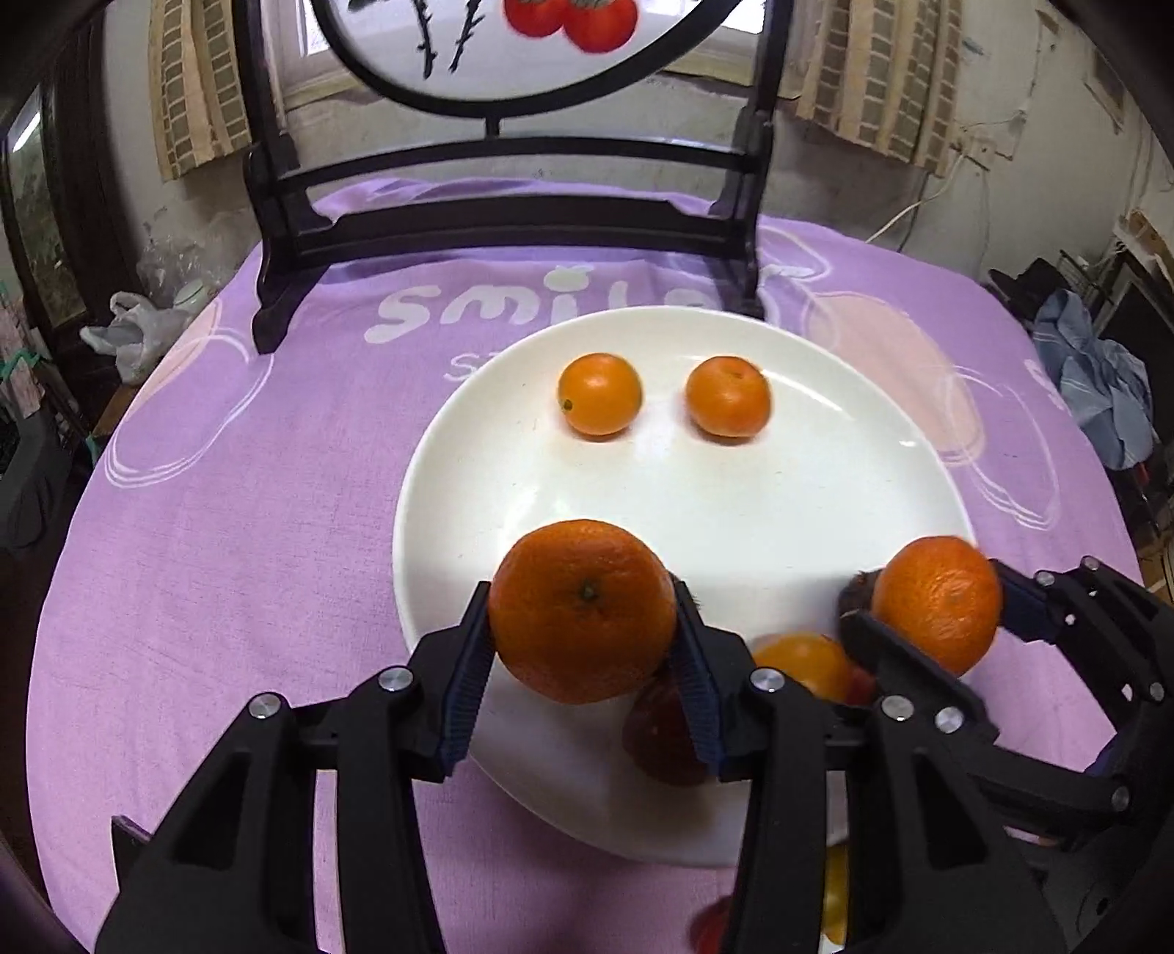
Give me the width of the orange tomato at (601, 395), please. Measure in inches.
Answer:
1.5
Along the viewing direction, how far away is the white oval plate at (768, 525)? Measure in inches.
Answer:
7.5
